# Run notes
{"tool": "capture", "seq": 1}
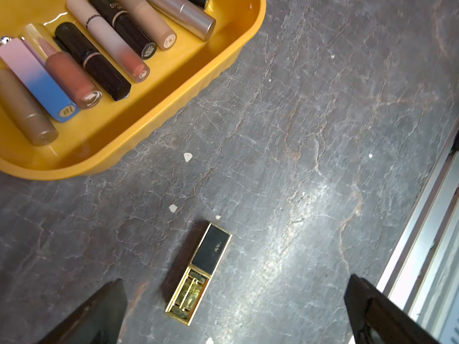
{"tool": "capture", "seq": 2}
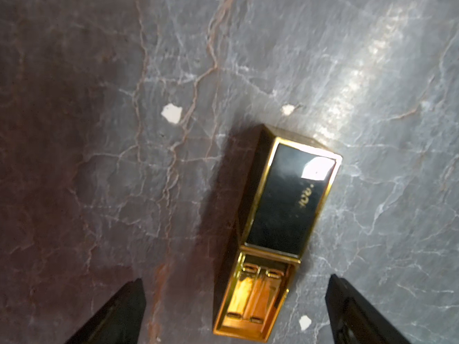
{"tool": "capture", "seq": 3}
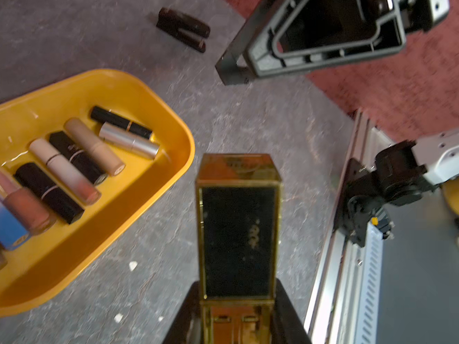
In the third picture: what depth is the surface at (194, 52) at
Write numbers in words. Four hundred eighty-four millimetres.
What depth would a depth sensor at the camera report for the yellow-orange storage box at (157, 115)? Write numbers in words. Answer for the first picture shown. One hundred sixty-eight millimetres.
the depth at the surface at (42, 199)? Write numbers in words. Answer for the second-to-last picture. Ninety-eight millimetres.
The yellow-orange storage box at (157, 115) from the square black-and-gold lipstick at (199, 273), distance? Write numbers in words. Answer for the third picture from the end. One hundred twenty-five millimetres.
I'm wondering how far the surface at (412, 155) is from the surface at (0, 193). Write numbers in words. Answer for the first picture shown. Four hundred thirty-seven millimetres.
